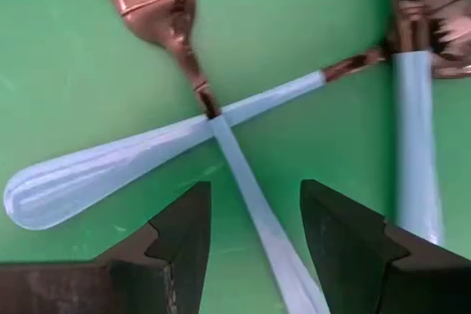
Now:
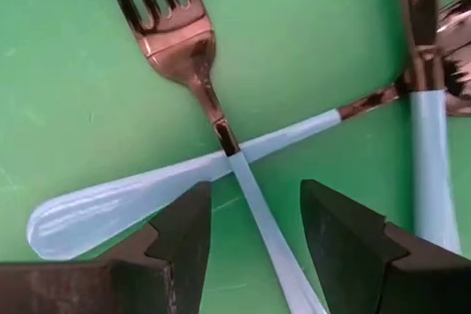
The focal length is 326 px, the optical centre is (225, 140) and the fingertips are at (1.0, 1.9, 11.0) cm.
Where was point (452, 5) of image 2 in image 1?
out of view
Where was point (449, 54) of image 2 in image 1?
[434, 12]
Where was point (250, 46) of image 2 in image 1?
[231, 5]
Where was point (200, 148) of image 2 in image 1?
[181, 113]
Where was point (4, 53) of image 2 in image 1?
out of view
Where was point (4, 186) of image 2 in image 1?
out of view
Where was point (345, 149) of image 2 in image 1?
[329, 112]
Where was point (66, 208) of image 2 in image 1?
[46, 180]
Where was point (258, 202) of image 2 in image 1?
[241, 167]
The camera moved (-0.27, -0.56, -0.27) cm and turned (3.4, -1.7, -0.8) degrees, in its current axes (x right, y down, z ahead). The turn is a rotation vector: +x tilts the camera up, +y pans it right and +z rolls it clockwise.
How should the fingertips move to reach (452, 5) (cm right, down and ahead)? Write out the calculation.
In image 1: out of view, so can't triangulate
Estimated depth: about 10.7 cm
Right of the camera: about 7.6 cm
Down from the camera: about -4.5 cm
From the fingertips = (right, down, depth) - fingertips = (7.6, -4.5, 10.7) - (1.0, 1.9, 11.0) = (6.6, -6.4, -0.3) cm
Between the fingers? no
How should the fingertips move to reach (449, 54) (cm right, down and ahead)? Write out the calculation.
In image 1: (434, 12)
Lens distortion: small
Corrected for the turn = (434, 12) rotated by (-3.4, 1.7, 0.8) degrees = (445, 35)
Parallax in y = 35 - 54 = -19 px
Pixels from centre = 35 - 140 = -105 px
Depth = (focal length * move down - pixels from centre * move ahead) / parallax = (326 * (-0.56) - (-105) * (-0.27)) / (-19) = (-182.56 - 28.35) / (-19) = -210.91 / (-19) = 11.1 cm
Right of the camera = (x - centre x) * depth / focal length = (449 - 225) * 11.1 / 326 = 7.6 cm
Down from the camera = (y - centre y) * depth / focal length = (54 - 140) * 11.1 / 326 = -2.9 cm
From the fingertips = (right, down, depth) - fingertips = (7.6, -2.9, 11.1) - (1.0, 1.9, 11.0) = (6.6, -4.8, 0.1) cm
Between the fingers? no
